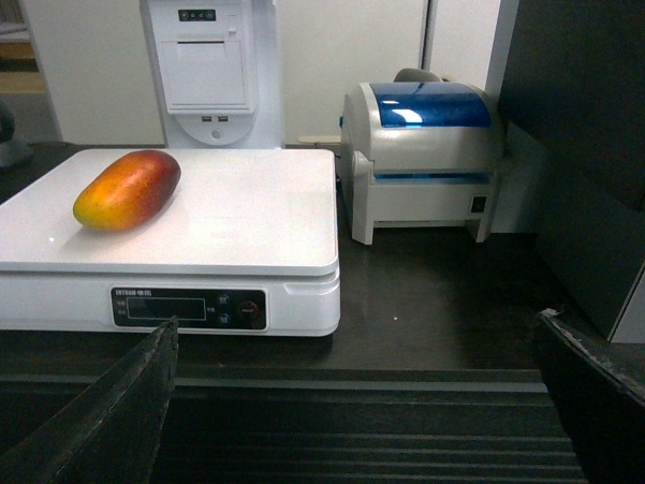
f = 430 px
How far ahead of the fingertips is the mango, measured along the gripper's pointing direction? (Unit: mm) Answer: approximately 265 mm
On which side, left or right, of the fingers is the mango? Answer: left
